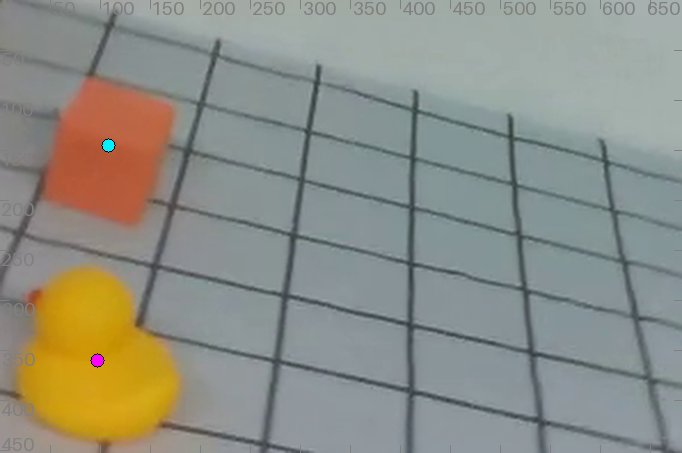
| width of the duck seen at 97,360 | 4.3 centimeters |
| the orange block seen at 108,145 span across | 4.0 centimeters |
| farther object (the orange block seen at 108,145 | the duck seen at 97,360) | The orange block |
